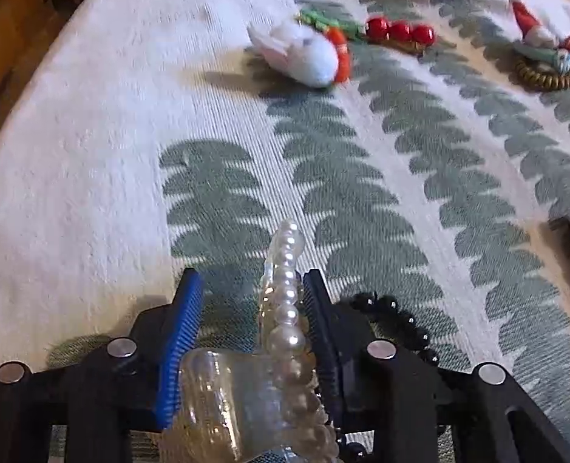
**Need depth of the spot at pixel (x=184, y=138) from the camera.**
Roughly 187 millimetres.

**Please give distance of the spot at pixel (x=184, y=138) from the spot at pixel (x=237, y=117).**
32 millimetres or so.

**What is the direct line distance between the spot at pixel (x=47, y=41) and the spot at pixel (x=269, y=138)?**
I get 1381 millimetres.

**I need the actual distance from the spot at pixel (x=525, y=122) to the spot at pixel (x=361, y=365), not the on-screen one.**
About 205 millimetres apart.

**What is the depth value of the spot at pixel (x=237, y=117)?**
It's roughly 198 millimetres from the lens.

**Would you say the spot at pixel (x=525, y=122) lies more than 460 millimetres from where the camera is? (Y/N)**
N

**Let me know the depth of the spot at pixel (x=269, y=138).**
Estimated at 192 millimetres.

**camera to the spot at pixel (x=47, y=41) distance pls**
I'd estimate 1054 millimetres.

